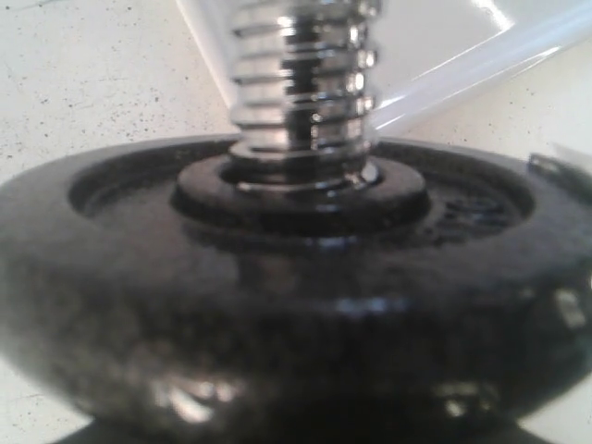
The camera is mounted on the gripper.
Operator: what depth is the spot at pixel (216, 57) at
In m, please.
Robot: 0.161
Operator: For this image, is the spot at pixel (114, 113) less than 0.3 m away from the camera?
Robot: Yep.
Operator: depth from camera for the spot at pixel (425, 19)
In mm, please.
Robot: 194
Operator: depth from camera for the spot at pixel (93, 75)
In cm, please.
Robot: 14.9
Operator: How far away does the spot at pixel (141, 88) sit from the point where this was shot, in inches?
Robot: 6.0
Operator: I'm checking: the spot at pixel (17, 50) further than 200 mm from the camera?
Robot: Nope.
